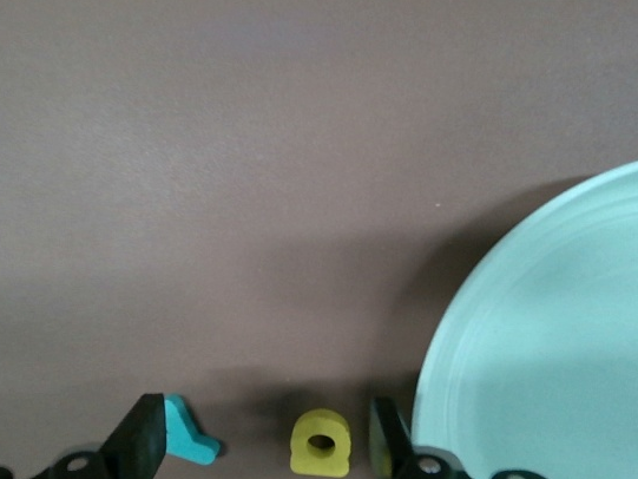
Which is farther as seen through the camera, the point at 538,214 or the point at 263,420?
the point at 263,420

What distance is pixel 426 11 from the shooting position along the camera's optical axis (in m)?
0.175

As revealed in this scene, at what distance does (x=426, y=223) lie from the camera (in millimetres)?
180

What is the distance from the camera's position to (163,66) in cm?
18.0

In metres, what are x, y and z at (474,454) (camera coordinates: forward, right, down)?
(0.178, 0.061, 0.085)

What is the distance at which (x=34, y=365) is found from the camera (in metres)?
0.191

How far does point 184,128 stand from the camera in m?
0.182

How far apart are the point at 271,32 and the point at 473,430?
174 mm

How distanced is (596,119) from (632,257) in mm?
54

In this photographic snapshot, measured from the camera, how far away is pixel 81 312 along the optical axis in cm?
18.8

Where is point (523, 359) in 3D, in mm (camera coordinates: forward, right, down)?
(177, 79, 46)

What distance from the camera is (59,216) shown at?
0.186 m

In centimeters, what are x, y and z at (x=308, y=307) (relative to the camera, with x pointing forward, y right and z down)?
(18.5, -0.4, 2.8)

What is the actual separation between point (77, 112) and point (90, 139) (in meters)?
0.012

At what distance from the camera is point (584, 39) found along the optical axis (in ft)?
0.571

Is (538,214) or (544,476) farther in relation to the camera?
(544,476)

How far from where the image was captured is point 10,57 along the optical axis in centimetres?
18.2

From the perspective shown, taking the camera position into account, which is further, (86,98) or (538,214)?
(86,98)

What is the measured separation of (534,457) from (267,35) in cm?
19.7

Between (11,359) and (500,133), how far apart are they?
22.4 cm

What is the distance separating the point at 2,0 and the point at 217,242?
131mm
